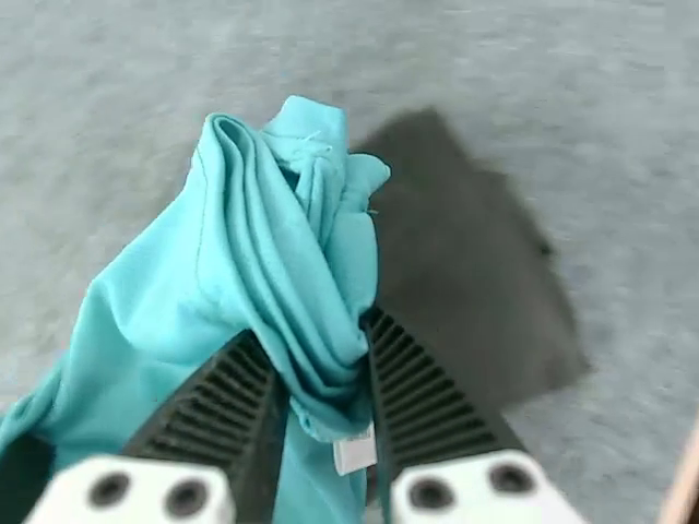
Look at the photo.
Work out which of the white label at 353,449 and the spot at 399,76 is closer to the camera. the white label at 353,449
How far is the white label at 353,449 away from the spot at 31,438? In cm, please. 9.8 centimeters
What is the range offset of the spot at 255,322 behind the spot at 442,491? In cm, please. 3.8 centimeters
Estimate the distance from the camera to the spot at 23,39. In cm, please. 34.8 centimeters
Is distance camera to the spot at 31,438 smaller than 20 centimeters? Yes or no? yes
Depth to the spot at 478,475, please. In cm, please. 7.6 centimeters
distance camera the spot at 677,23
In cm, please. 26.2 centimeters
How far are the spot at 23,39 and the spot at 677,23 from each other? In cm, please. 41.3 centimeters
